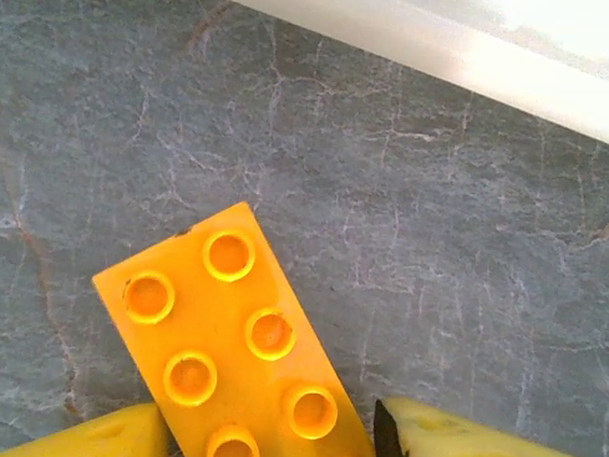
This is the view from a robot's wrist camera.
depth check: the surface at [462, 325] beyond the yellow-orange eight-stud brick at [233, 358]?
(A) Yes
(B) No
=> A
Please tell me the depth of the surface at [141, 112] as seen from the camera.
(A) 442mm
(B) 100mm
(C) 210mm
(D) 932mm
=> B
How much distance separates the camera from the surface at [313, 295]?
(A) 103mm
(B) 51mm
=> A
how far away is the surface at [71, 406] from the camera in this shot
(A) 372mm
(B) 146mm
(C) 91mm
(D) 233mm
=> C
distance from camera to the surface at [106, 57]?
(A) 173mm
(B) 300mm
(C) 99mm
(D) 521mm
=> C
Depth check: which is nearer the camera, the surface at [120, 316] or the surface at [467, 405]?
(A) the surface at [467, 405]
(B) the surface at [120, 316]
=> B
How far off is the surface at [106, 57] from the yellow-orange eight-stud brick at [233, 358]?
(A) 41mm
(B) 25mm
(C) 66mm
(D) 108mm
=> C
